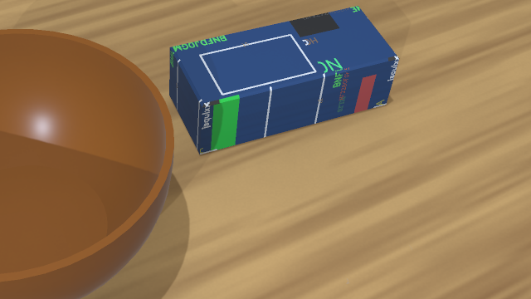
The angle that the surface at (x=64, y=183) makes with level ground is 0 deg.
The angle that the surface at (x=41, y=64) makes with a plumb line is 9 deg.
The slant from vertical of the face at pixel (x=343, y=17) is 90 deg.
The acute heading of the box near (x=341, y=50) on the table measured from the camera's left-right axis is 24 deg.
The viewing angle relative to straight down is 42 deg.
